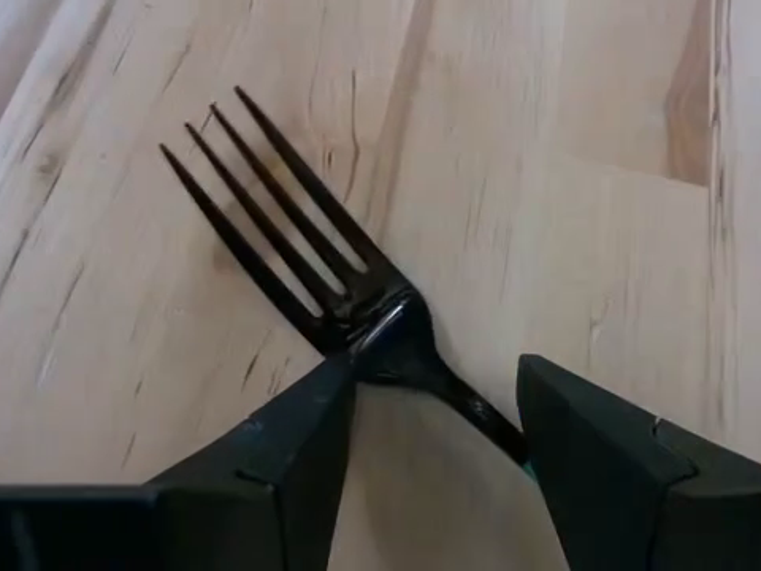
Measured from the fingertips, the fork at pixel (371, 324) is 1.9 centimeters away.
